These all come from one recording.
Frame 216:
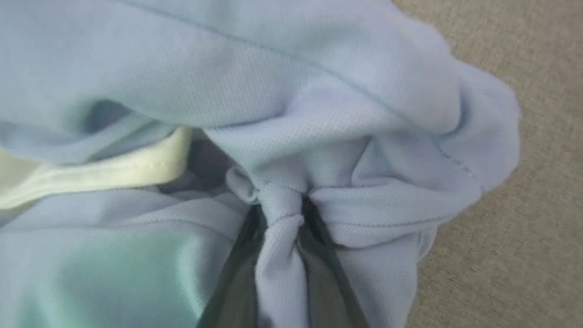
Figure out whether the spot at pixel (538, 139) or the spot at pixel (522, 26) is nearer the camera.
spot at pixel (538, 139)
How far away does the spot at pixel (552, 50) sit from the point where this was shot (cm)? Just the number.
15.1
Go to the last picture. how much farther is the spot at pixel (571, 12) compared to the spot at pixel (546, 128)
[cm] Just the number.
2.5
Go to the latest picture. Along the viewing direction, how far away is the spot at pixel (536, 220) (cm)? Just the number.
12.4
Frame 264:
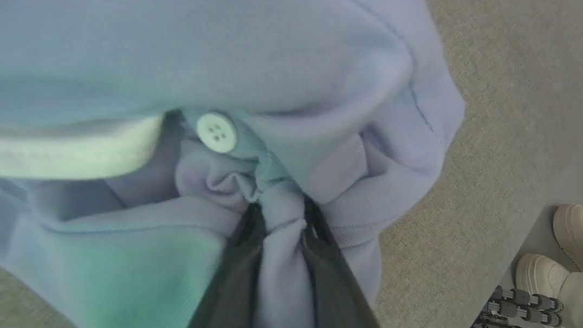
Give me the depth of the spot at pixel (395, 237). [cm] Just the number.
14.5
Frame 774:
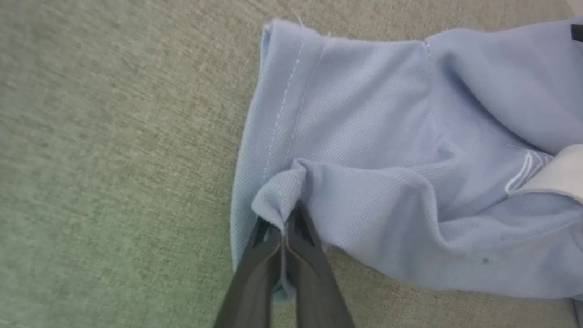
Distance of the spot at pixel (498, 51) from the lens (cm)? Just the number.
12.7
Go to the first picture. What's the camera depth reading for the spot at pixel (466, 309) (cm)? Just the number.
11.5
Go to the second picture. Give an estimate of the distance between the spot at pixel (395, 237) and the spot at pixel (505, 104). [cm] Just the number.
13.6
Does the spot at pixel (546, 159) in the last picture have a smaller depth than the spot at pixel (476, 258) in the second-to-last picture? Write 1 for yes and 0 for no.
1
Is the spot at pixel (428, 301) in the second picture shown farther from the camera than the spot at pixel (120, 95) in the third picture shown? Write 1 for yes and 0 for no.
1
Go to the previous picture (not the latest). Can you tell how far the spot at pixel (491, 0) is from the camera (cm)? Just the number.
21.3
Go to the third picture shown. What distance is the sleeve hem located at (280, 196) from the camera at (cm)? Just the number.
8.3
